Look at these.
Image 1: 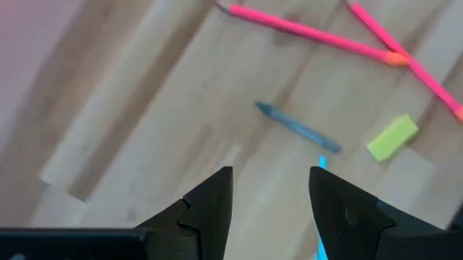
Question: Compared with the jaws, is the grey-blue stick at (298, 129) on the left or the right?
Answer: Right, judging by the image.

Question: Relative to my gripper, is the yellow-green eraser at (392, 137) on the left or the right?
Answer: The answer is right.

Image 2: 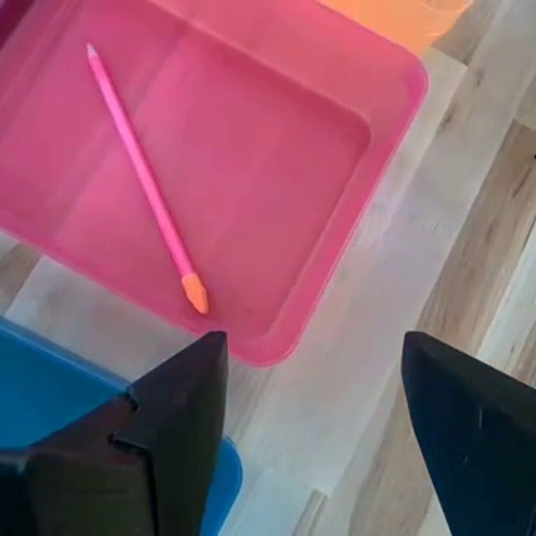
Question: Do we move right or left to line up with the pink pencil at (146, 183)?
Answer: The answer is left.

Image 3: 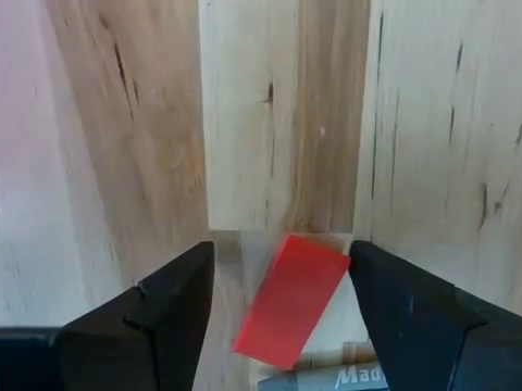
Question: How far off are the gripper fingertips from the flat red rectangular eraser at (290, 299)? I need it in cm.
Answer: The gap is 1.3 cm.

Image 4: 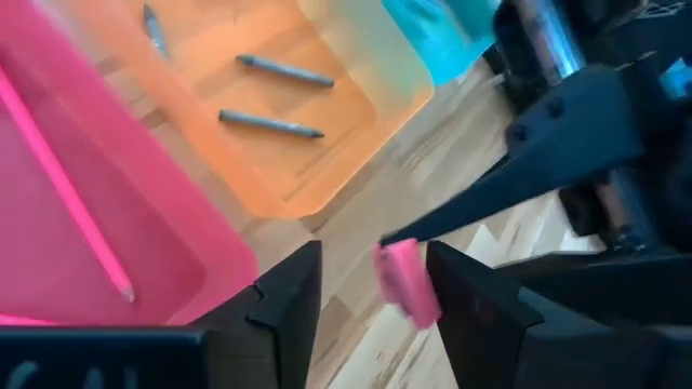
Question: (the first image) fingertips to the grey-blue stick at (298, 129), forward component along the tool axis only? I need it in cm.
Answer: 12.4 cm in the pointing direction.

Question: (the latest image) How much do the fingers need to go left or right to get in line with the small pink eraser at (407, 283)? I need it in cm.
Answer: Roughly 0.6 cm to the right for the small pink eraser at (407, 283).

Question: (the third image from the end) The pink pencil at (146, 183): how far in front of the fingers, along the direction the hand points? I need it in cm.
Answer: Roughly 20.3 cm ahead of the tips.

